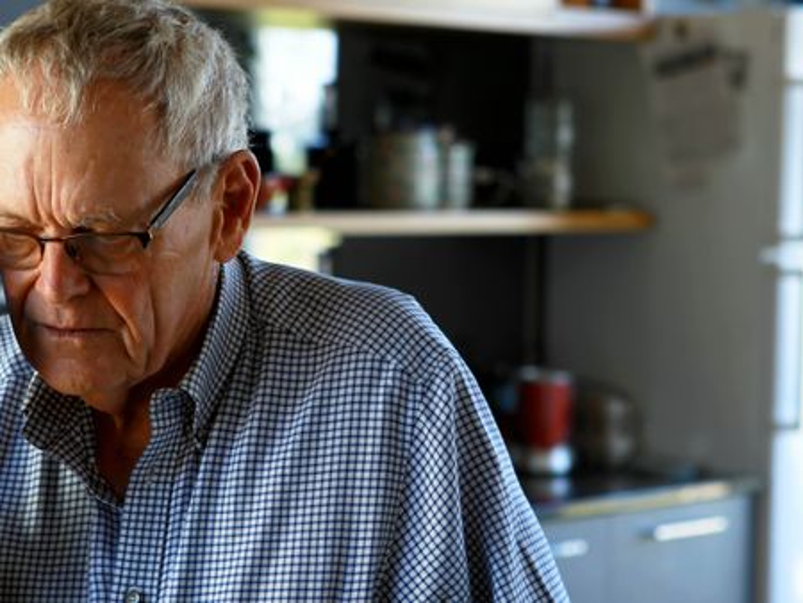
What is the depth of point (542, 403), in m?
3.730
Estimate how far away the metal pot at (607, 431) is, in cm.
385.7
